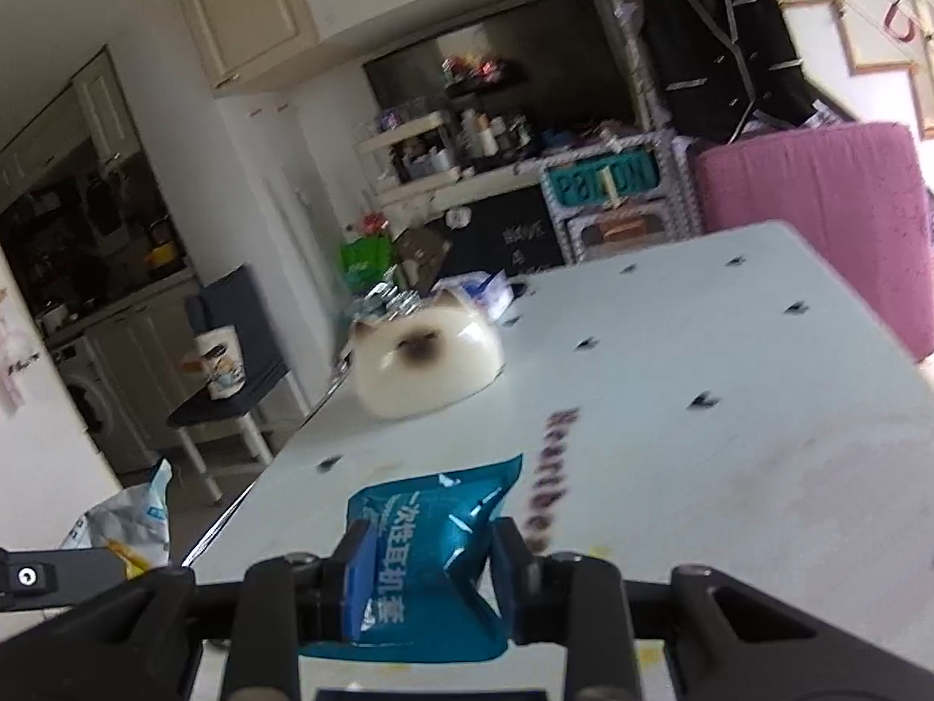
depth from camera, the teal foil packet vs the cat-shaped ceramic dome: closer
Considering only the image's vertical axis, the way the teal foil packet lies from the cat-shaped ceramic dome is down.
